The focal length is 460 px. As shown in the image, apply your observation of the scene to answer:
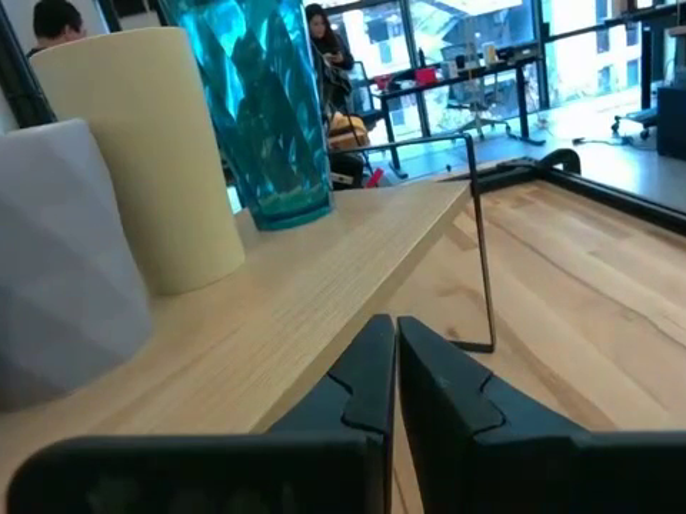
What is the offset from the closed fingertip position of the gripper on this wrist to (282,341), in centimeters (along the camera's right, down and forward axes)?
(-4.2, 1.9, 10.0)

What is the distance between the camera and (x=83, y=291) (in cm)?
19.8

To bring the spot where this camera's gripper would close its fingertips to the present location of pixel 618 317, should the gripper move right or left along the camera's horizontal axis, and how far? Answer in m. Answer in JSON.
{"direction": "right", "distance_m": 0.214}

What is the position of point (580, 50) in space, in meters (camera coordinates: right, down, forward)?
(2.306, -2.000, 4.394)

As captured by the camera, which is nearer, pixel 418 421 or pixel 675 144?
pixel 418 421

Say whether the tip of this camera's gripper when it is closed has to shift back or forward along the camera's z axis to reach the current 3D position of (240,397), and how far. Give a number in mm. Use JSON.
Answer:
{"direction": "forward", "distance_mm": 68}

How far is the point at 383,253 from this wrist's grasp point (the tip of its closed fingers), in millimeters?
168

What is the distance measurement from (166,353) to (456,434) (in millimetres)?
185

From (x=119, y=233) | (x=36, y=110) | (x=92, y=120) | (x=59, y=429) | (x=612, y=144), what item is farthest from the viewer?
(x=612, y=144)

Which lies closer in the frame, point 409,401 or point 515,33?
point 409,401

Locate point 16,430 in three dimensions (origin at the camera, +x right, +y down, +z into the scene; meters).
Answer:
(-0.129, 0.069, 0.188)

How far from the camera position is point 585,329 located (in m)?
0.37

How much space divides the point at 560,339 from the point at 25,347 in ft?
1.16

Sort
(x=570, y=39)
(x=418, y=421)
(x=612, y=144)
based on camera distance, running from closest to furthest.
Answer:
1. (x=418, y=421)
2. (x=612, y=144)
3. (x=570, y=39)

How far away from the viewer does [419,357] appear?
0.08 metres

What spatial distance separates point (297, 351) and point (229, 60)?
0.21m

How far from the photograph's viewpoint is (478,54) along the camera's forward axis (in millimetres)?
4513

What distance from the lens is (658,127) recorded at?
338.9 cm

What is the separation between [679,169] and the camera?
315.5 cm

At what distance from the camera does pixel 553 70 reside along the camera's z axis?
4.51 meters

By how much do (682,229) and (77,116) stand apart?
55.3 cm

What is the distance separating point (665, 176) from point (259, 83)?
3595 millimetres

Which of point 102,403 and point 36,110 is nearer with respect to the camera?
point 102,403

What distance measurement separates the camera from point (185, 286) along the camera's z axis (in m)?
0.29

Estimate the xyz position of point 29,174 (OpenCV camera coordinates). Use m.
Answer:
(-0.114, -0.030, 0.172)

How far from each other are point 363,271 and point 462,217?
0.46 meters

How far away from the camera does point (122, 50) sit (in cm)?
22.6
